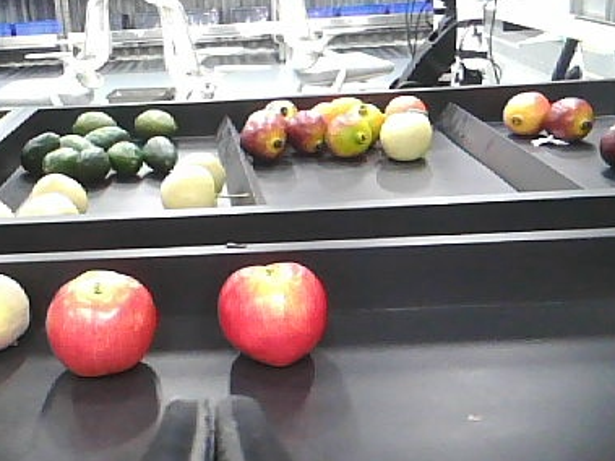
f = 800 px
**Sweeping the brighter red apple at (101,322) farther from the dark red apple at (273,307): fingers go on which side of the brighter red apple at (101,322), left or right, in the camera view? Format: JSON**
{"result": "right"}

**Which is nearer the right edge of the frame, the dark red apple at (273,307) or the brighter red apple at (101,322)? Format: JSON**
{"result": "the dark red apple"}

